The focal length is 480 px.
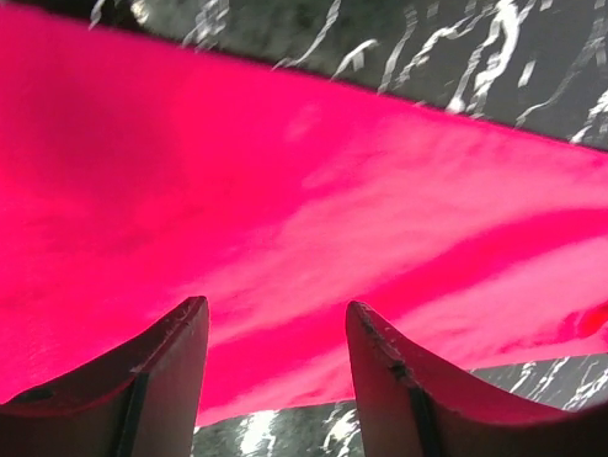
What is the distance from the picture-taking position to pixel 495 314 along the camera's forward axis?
291mm

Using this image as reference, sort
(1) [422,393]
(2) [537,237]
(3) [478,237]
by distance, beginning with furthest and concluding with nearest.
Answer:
(2) [537,237]
(3) [478,237]
(1) [422,393]

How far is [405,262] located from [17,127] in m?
0.166

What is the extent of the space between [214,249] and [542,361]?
0.345 m

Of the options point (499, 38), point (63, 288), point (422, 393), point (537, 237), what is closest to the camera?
point (422, 393)

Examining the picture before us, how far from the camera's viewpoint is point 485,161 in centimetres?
21.2

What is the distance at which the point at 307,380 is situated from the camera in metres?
0.238

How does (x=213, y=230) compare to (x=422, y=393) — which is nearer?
(x=422, y=393)

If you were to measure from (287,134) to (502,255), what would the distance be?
6.10 inches

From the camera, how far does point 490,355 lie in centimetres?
32.4

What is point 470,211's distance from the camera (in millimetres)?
229

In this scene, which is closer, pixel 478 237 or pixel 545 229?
pixel 478 237

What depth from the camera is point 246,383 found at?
8.63 inches

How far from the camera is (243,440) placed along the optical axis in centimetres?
25.4

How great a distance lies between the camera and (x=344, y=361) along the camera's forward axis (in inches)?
9.54

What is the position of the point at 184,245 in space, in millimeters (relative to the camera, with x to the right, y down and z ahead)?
(-41, 6, 163)

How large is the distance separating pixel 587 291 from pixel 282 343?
236 millimetres

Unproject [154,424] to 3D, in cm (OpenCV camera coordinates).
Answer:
(-2.6, 3.4, 8.1)

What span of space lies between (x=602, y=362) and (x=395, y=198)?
415 millimetres

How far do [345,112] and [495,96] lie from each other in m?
0.082

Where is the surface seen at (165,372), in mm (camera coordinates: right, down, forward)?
(-26, 28, 89)

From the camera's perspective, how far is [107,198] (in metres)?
0.142

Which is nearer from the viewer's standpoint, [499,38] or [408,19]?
[408,19]
